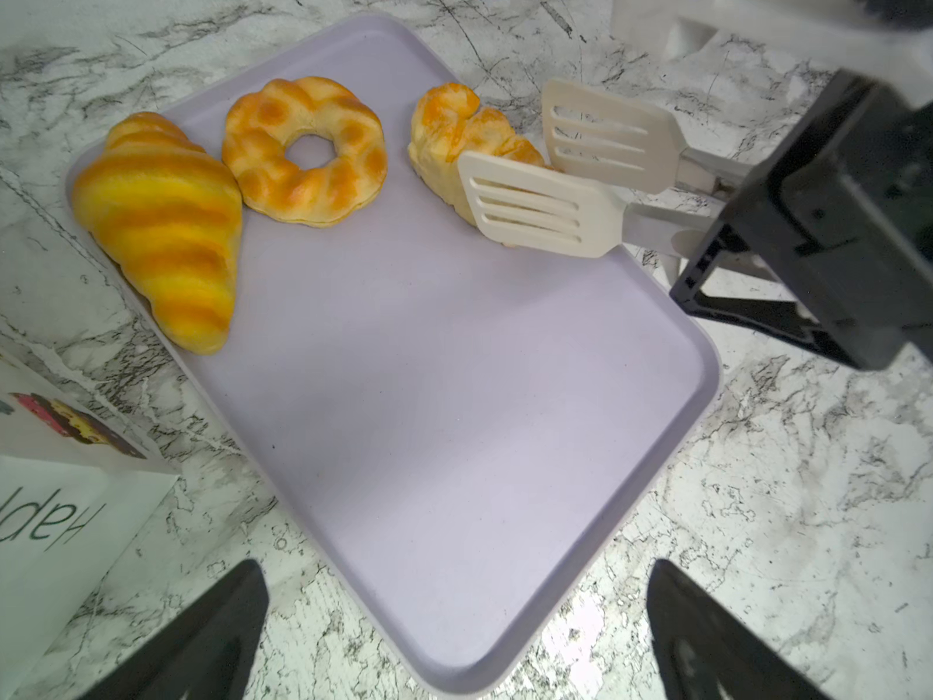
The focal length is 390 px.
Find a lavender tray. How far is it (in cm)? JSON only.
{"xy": [480, 423], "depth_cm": 24.2}
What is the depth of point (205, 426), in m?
0.223
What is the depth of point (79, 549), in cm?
16.8
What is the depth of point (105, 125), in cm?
26.6
